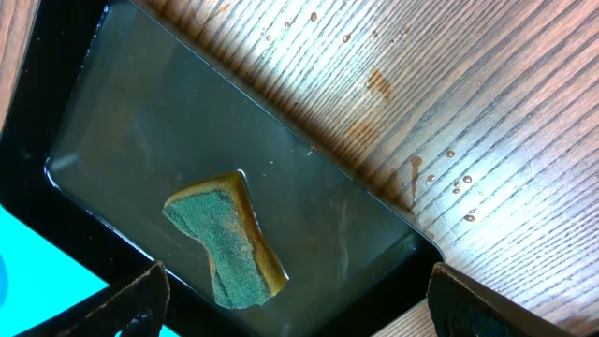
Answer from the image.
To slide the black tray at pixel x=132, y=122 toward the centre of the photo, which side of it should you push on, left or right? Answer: left
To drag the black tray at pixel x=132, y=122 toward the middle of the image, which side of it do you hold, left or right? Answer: right
